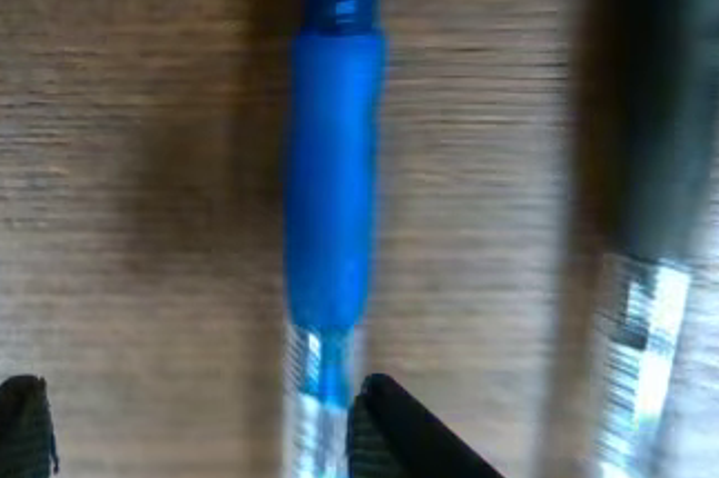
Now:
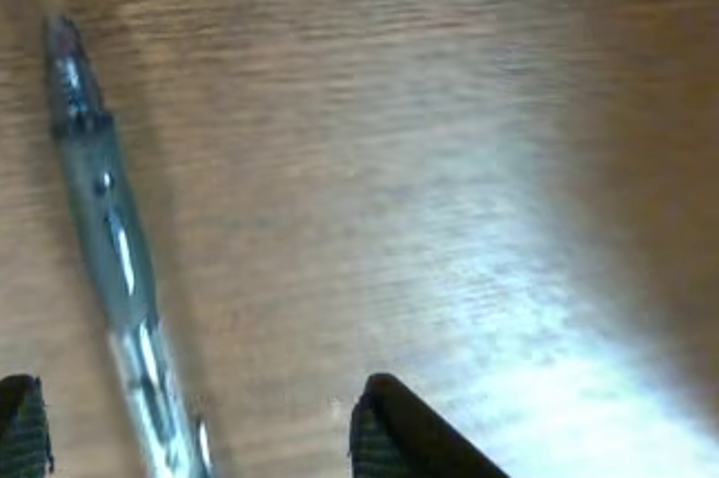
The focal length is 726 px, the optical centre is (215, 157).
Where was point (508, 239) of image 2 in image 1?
out of view
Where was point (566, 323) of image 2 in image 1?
out of view
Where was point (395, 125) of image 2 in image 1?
out of view
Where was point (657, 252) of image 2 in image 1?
out of view
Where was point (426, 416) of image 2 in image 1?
on the gripper
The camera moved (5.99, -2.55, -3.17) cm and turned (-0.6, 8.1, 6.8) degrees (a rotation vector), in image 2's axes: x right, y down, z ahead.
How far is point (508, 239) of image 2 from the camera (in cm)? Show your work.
Match in image 1: out of view, so can't triangulate
Estimated depth ≈ 14.6 cm
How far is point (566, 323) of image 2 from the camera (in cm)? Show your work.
Match in image 1: out of view, so can't triangulate
Estimated depth ≈ 15.7 cm
